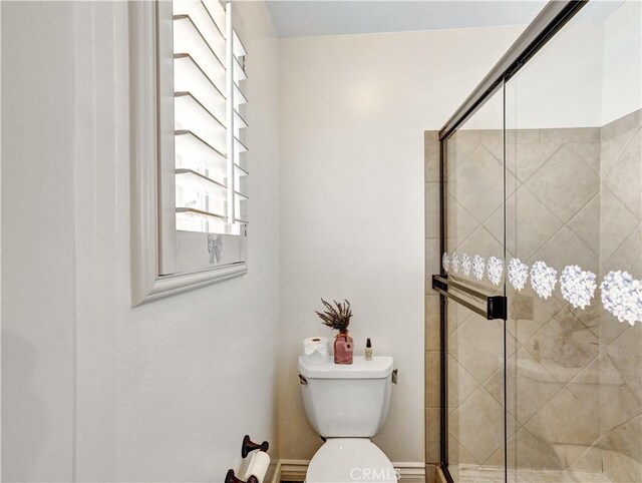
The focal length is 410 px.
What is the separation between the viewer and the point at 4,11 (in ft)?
1.52

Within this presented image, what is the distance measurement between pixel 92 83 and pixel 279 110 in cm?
160

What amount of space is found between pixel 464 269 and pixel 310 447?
122 cm

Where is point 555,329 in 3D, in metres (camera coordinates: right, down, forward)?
(0.51, 0.19, 0.88)

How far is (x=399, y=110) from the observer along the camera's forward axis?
201 centimetres

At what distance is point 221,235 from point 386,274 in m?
1.16

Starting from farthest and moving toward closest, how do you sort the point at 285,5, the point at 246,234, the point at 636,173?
1. the point at 285,5
2. the point at 246,234
3. the point at 636,173

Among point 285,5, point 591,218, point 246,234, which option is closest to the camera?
point 591,218

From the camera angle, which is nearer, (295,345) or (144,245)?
(144,245)

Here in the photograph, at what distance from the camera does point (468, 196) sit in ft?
5.18

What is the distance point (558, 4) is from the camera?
839 millimetres

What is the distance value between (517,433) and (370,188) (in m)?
1.24

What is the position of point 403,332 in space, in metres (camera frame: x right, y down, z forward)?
(0.41, 0.45, 2.01)

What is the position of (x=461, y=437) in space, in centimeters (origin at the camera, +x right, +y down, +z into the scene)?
(58, 81, 167)

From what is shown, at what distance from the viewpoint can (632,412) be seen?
2.11 feet

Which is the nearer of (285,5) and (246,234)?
(246,234)

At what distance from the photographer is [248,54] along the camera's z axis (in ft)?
4.83

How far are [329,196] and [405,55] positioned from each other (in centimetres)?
79

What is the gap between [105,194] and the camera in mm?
556

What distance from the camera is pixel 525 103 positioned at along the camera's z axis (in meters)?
1.07

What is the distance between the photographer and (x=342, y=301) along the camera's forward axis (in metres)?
2.04

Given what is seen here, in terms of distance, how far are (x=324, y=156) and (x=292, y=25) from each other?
632 millimetres

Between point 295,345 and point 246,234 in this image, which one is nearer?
point 246,234
